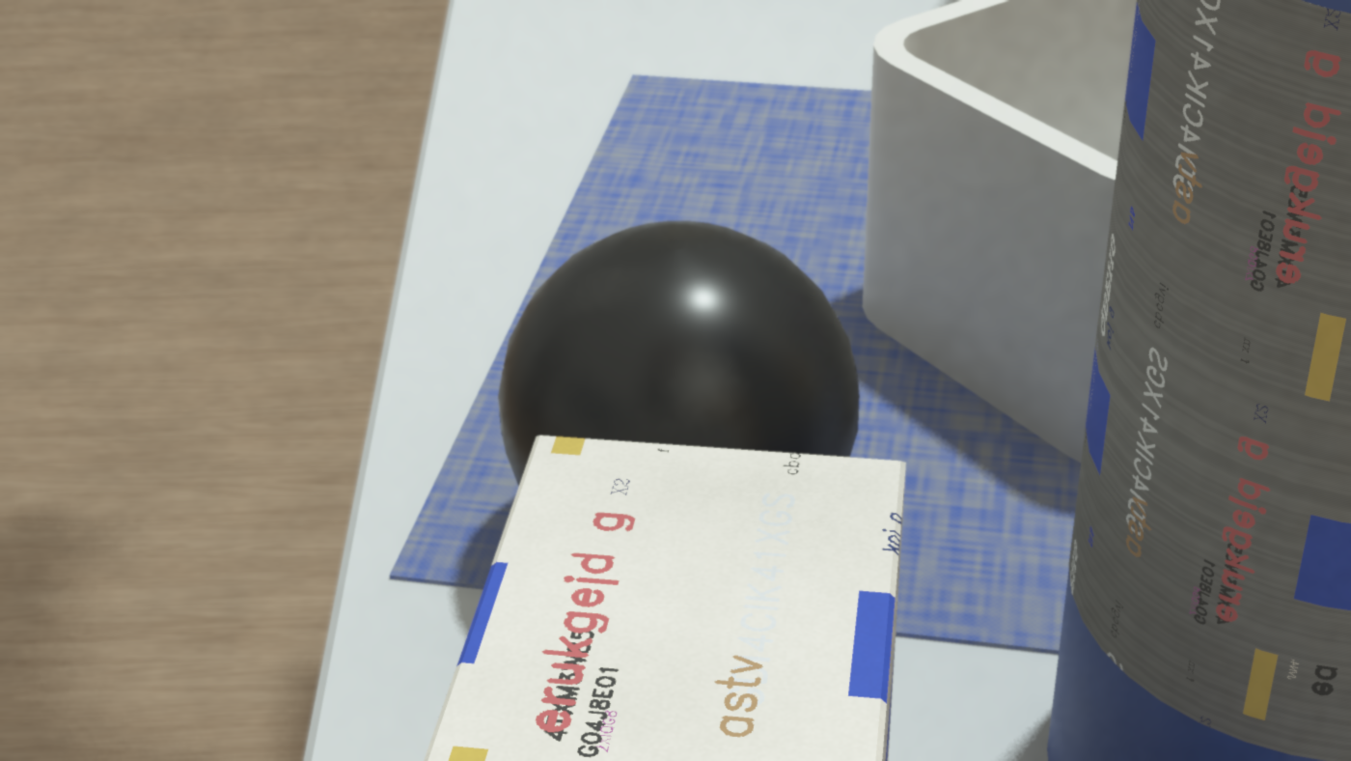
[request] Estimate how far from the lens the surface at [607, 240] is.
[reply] 35.6 centimeters
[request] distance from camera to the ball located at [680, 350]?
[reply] 33.4 centimeters
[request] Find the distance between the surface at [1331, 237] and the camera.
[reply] 23.6 centimeters
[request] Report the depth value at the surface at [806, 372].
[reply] 34.2 centimeters
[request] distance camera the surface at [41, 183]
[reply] 191.1 centimeters
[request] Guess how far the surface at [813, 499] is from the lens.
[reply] 29.3 centimeters
